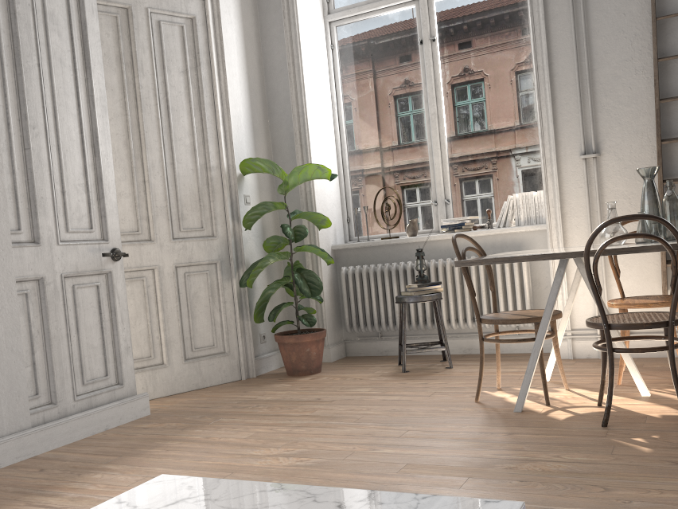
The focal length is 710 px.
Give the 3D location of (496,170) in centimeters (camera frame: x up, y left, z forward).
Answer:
(65, -123, 554)

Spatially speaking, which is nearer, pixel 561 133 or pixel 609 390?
pixel 609 390

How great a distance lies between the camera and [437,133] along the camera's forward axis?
5.69 m

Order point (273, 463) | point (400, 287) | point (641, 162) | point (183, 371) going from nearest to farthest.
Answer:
point (273, 463) → point (641, 162) → point (183, 371) → point (400, 287)

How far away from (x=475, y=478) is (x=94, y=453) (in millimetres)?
1927

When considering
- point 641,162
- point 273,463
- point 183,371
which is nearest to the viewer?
point 273,463

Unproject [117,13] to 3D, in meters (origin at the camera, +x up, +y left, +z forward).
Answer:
(1.62, 1.49, 4.79)

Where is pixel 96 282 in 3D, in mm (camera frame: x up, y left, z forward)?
(-161, 1402, 4075)

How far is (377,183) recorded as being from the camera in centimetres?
599

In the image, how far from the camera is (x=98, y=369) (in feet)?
13.2

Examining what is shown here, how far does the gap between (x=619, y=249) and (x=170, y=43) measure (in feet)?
11.2

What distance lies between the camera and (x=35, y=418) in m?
3.59

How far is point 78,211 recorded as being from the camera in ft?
13.1

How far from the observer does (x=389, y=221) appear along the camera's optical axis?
596 cm

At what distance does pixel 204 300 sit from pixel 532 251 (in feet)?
7.75

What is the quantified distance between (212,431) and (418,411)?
1088 mm

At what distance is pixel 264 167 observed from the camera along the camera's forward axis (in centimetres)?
531

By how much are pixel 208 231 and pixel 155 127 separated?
814 mm

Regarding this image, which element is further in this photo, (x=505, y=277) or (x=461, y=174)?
(x=461, y=174)

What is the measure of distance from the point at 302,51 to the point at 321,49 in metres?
0.34

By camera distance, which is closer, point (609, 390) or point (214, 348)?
point (609, 390)

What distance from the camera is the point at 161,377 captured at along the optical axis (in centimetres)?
480

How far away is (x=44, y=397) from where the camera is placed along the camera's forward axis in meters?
3.68
